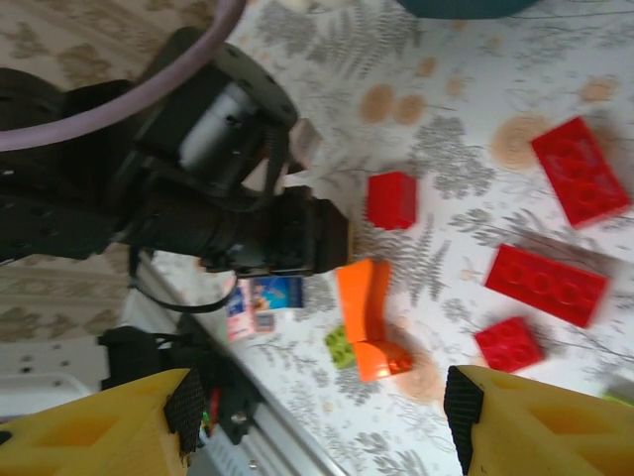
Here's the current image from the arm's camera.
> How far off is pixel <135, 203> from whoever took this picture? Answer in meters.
0.204
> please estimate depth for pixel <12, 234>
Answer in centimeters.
16.5
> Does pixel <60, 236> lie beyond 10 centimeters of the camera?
yes
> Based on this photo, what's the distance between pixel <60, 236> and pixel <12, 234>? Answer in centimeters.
1.8
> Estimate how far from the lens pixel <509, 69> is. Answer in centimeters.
29.3
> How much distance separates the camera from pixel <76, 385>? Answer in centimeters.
34.4
